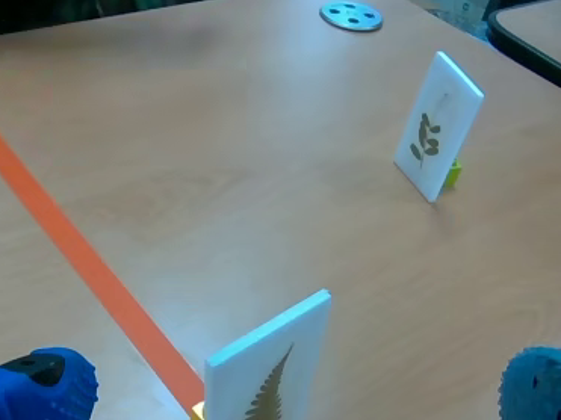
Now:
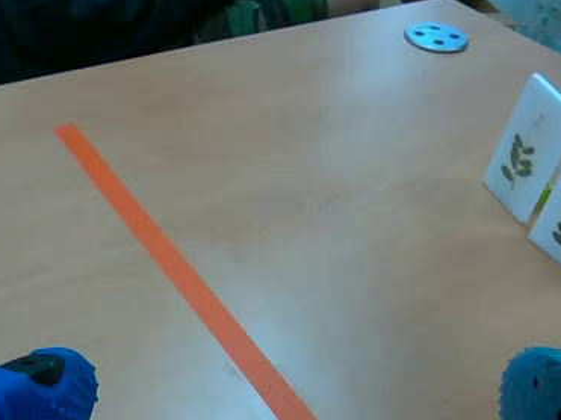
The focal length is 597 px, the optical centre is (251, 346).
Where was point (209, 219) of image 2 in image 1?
[112, 200]
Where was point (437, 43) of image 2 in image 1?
[352, 21]
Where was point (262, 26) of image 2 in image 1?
[170, 0]
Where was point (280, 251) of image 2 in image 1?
[186, 232]
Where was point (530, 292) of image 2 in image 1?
[436, 271]
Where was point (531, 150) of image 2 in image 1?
[437, 128]
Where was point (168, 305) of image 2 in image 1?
[66, 290]
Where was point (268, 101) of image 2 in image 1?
[177, 78]
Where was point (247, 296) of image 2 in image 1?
[150, 280]
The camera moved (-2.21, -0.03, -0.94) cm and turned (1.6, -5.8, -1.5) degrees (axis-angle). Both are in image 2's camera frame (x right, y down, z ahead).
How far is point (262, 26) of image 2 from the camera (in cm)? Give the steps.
Same point in image 1: (170, 0)
Lens distortion: too large to triangulate
Depth ≈ 75.9 cm
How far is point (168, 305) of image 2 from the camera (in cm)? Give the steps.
Same point in image 1: (66, 290)
Lens distortion: small
Corrected for the turn = (66, 290) rotated by (-1.6, 5.8, 1.5) degrees = (132, 304)
Parallax in x = 132 − 168 = -36 px
Pixels from centre = 132 − 251 = -119 px
Depth = (focal length × move right − pixels from centre × move ahead) / parallax = (597 × (-2.21) − (-119) × (-0.94)) / (-36) = (-1319.37 − 111.86) / (-36) = -1431.23 / (-36) = 39.8 cm
